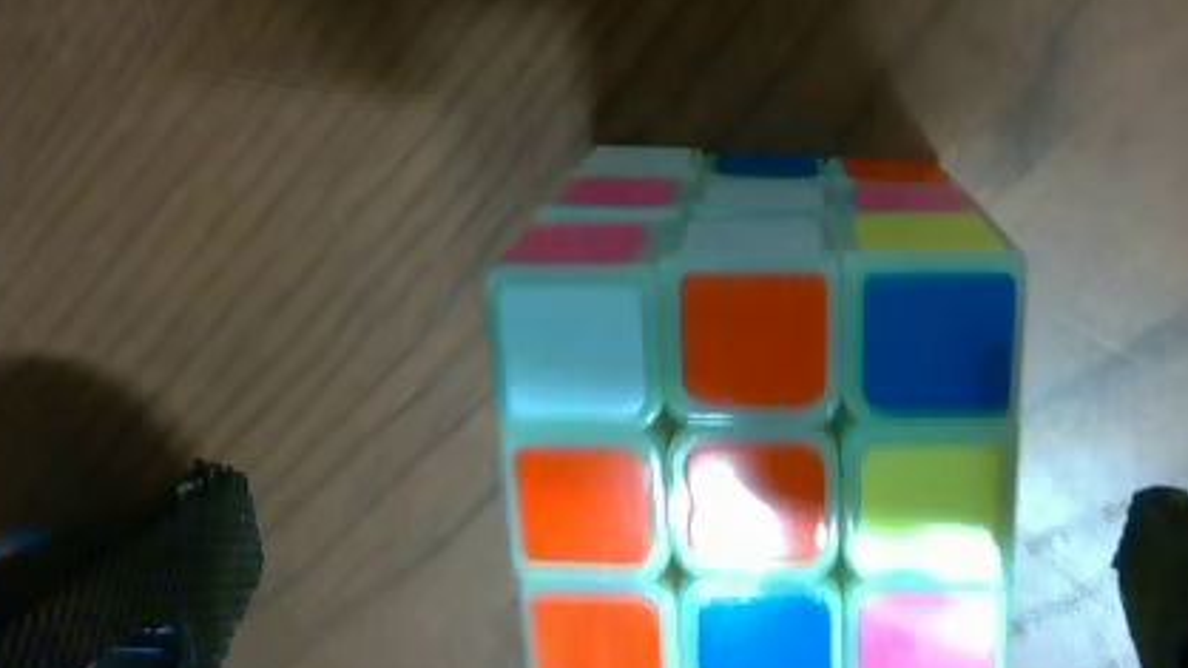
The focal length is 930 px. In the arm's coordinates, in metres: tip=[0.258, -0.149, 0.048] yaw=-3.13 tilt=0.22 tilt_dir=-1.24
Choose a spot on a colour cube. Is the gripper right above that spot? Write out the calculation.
Colour cube: pixel (754, 305)
Going straight down, the gripper lands at: (681, 524)
Error right in the image ≈ 0.007 m
Error up in the image ≈ 0.025 m
Image right, in the arm's axes = (cos(yaw), sin(yaw)) = (cos(-3.13), sin(-3.13)) = (-1.000, -0.012)
Image up, in the arm's axes = (-sin(yaw), cos(yaw)) = (0.012, -1.000)
Move = error right × image right + error up × image up = 0.007 × (-1.000, -0.012) + 0.025 × (0.012, -1.000) = (-0.007, -0.025) m
Goal = tip + move = (0.258, -0.149) + (-0.007, -0.025) = (0.251, -0.174) m
Distance to move = √((-0.007)² + (-0.025)²) = 0.026 m
Lined up (within 0.02 m)? 0.026 ≥ 0.02, so no
